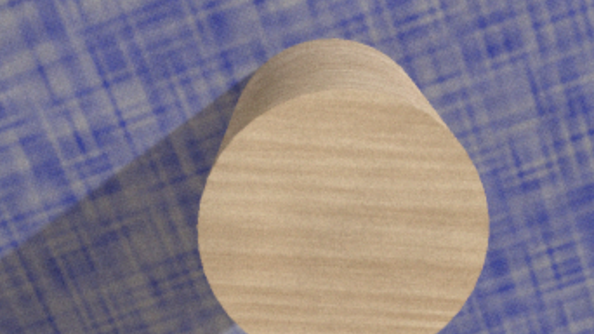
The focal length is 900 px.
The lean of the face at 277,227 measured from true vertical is 90°.
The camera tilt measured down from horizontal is 76°.
